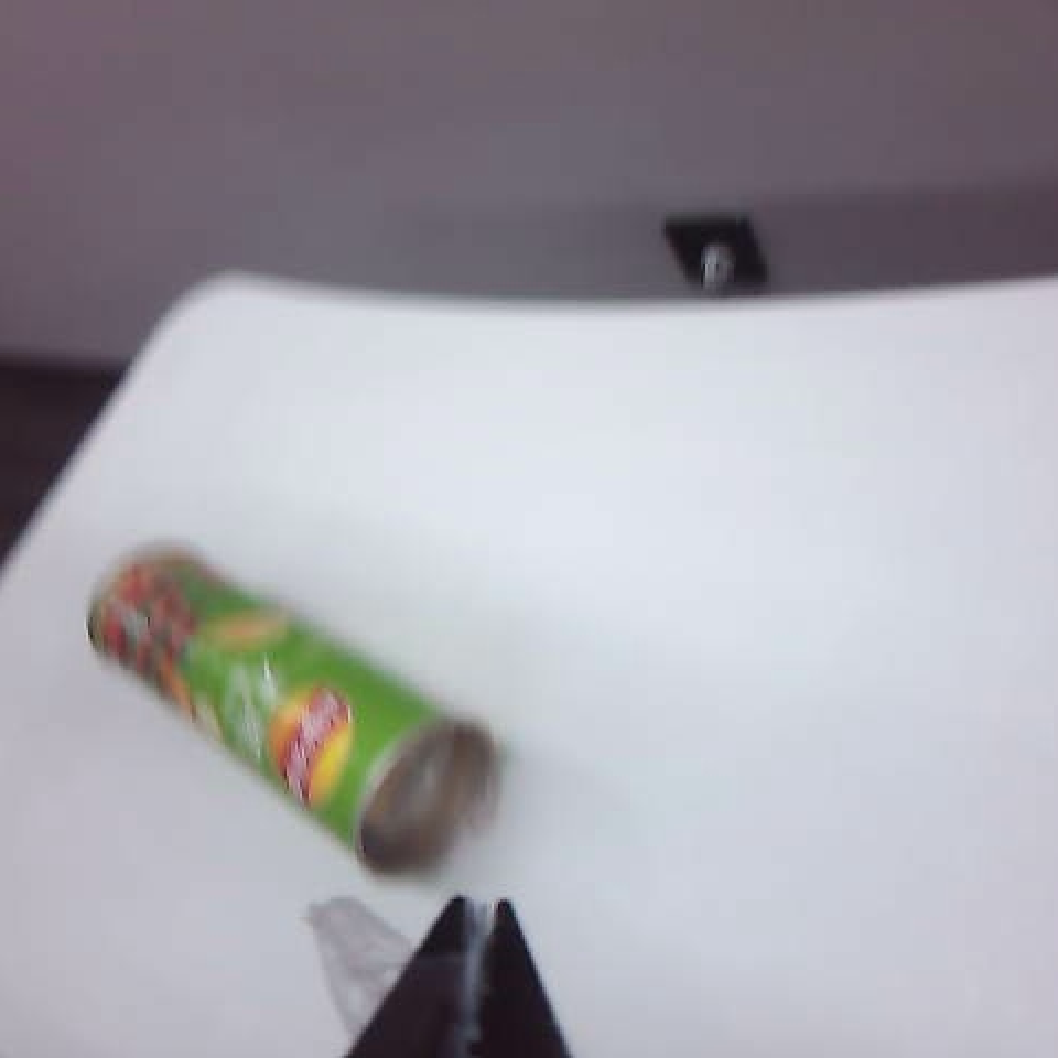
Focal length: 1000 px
the green chip canister broader than 0.029m
Write 1 for yes and 0 for no. Answer: 1
What's the range from the camera to the green chip canister in metres? A rough figure will do. Answer: 0.37
